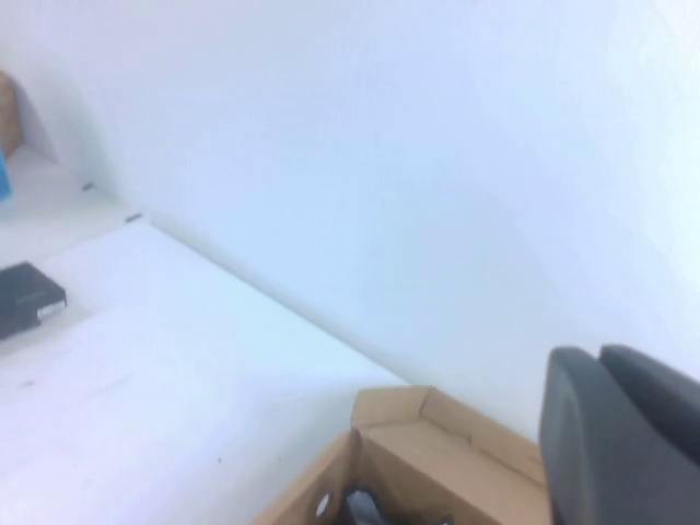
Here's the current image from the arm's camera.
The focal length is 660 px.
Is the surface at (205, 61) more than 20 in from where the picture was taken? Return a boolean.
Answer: true
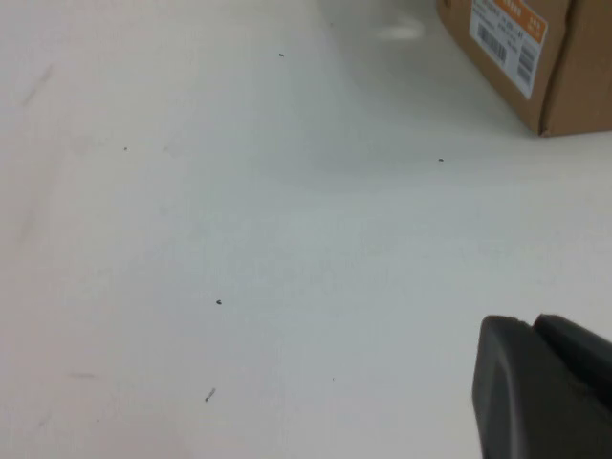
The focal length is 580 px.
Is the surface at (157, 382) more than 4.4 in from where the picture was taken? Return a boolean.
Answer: true
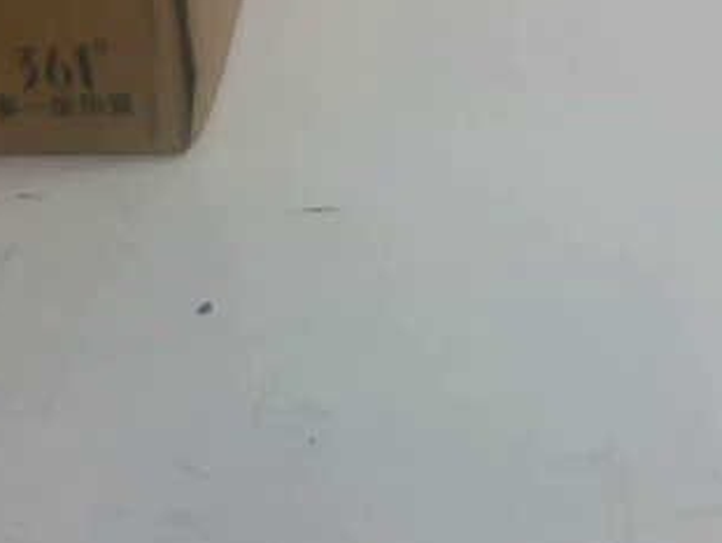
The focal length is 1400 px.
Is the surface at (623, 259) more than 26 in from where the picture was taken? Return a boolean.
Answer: false
